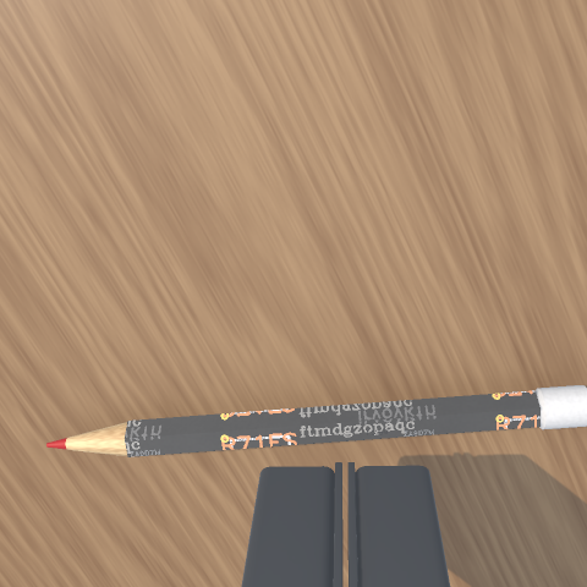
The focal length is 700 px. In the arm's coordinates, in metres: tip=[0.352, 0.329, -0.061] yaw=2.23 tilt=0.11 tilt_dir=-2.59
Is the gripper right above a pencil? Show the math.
Pencil: pixel (341, 423)
Going straight down, the gripper lands at: (343, 438)
Error right in the image ≈ 0.000 m
Error up in the image ≈ 0.003 m
Image right, in the arm's axes = (cos(yaw), sin(yaw)) = (cos(2.23), sin(2.23)) = (-0.612, 0.790)
Image up, in the arm's axes = (-sin(yaw), cos(yaw)) = (-0.790, -0.612)
Move = error right × image right + error up × image up = 0.000 × (-0.612, 0.790) + 0.003 × (-0.790, -0.612) = (-0.002, -0.002) m
Goal = tip + move = (0.352, 0.329) + (-0.002, -0.002) = (0.350, 0.327) m
Distance to move = √((-0.002)² + (-0.002)²) = 0.003 m
Lined up (within 0.02 m)? 0.003 < 0.02, so yes
